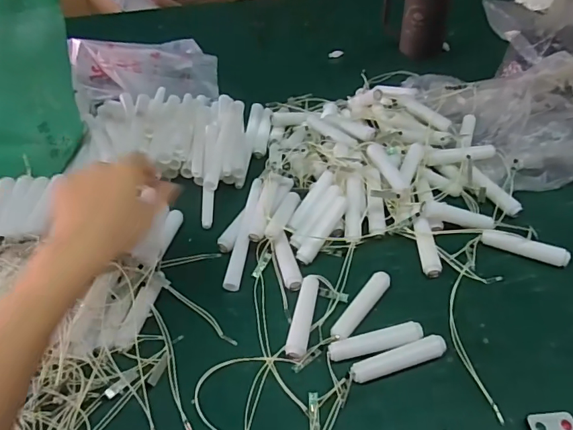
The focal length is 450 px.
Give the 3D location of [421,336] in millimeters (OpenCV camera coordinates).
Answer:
(127, 115, 423)

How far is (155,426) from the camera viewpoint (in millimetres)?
385

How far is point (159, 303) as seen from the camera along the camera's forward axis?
0.475 m

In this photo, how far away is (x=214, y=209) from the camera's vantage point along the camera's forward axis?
1.858 ft

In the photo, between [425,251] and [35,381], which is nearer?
[35,381]

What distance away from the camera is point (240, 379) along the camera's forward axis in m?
0.414

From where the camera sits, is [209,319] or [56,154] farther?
[56,154]

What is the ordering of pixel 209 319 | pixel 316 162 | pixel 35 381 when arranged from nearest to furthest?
pixel 35 381 → pixel 209 319 → pixel 316 162

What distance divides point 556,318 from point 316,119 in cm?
39.1

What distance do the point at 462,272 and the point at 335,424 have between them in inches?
8.46

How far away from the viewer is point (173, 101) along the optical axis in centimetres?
68.4

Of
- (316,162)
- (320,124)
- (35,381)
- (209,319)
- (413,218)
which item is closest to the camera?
(35,381)

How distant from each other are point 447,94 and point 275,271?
1.266 ft

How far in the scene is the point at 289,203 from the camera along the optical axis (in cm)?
54.9

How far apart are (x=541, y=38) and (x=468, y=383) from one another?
1.741 feet

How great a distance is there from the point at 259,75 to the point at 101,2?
88.0 cm

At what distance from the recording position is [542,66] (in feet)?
2.021

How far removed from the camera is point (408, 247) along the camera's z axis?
520 mm

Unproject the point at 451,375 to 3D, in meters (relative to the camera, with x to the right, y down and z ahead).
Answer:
(0.151, 0.147, 0.411)

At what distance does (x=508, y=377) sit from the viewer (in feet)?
1.327

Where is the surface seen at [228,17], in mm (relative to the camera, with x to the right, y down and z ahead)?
(-134, -453, 1047)

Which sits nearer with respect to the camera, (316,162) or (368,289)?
(368,289)

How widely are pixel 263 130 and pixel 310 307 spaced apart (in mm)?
316
